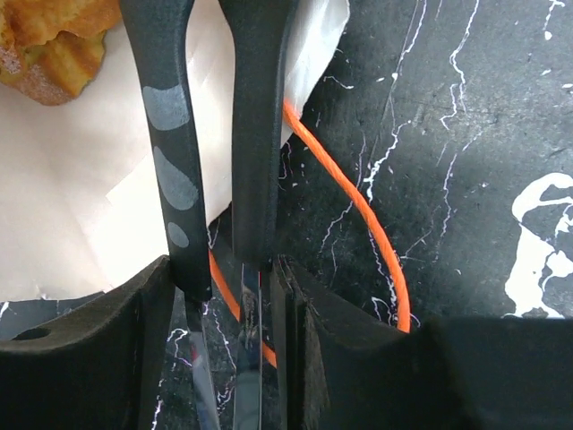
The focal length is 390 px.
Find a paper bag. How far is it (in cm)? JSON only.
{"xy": [12, 212], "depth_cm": 17.3}
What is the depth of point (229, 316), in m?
0.20
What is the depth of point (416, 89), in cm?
14.7
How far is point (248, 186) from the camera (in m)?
0.13
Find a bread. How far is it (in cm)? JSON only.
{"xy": [63, 63], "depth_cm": 21.0}
